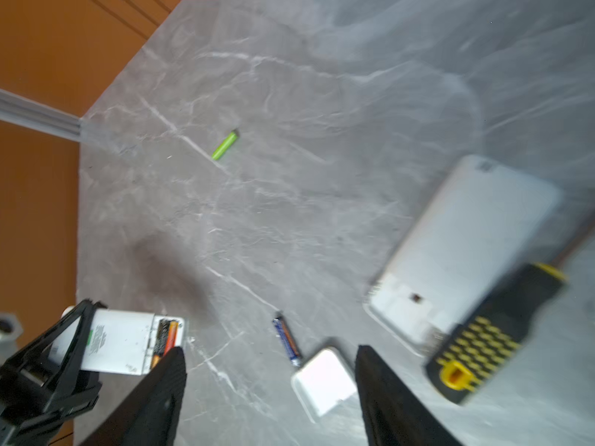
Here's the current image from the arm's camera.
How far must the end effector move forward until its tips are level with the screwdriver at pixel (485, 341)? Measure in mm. 39
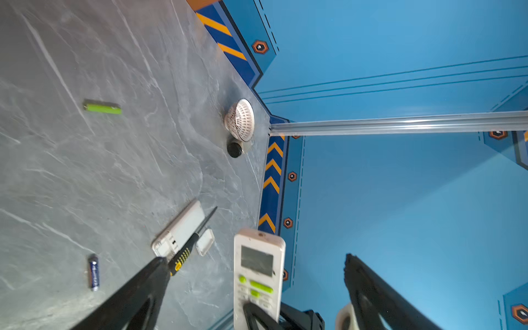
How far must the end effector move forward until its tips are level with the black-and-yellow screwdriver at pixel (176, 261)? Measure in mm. 190
